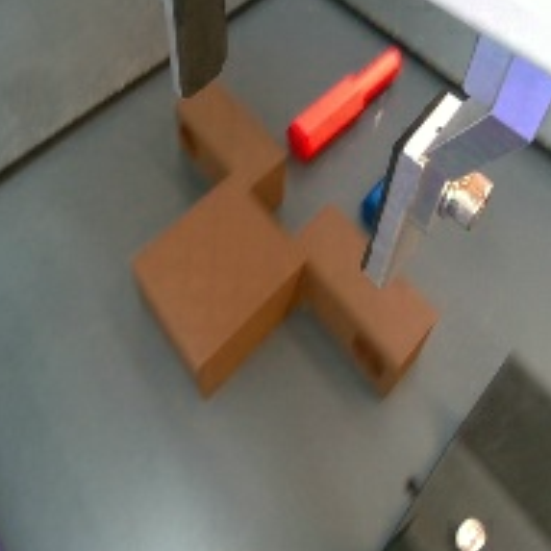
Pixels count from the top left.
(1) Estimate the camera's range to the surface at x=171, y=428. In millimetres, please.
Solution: About 224 mm.
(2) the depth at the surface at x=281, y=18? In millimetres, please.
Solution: About 369 mm.
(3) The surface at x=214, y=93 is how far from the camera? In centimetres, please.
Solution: About 28.2 cm.
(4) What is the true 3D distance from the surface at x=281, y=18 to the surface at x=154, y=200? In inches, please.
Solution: About 6.8 in.
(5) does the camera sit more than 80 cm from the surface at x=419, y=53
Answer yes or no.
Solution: No.
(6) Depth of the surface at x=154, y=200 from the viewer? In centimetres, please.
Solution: About 28.4 cm.
